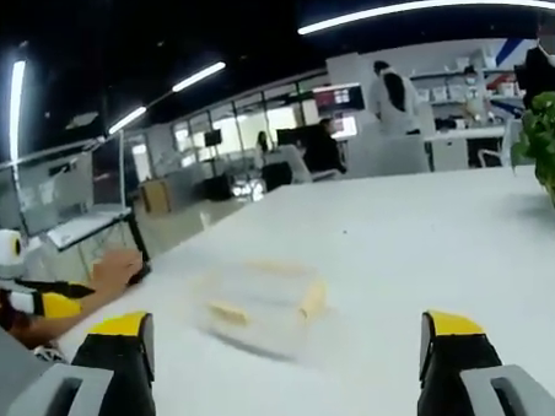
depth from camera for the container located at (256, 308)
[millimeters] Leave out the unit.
406

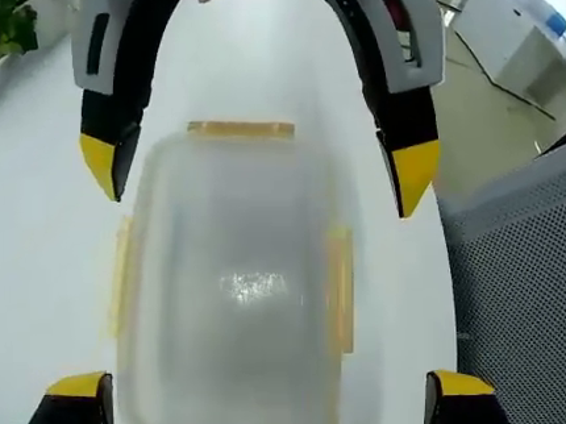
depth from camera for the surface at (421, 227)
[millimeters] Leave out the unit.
218

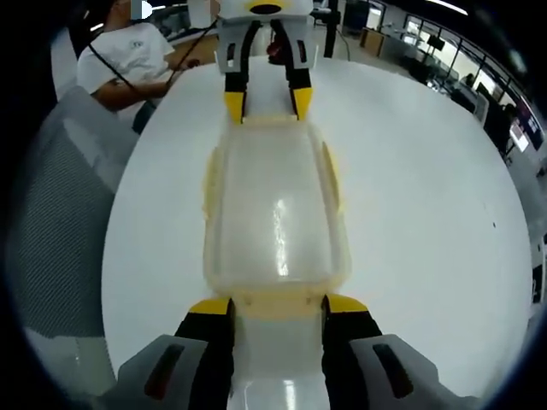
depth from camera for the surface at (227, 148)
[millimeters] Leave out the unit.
176

